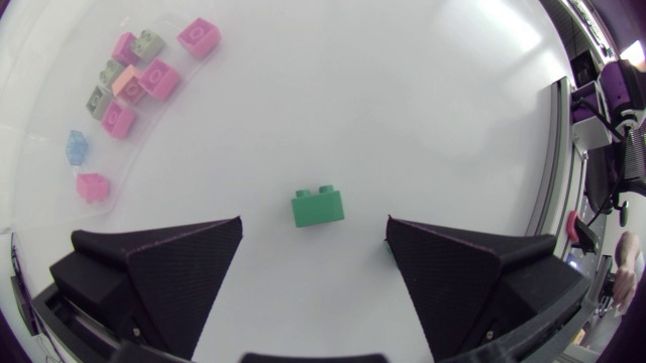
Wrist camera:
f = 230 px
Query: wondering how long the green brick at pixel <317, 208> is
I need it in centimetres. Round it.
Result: 3 cm
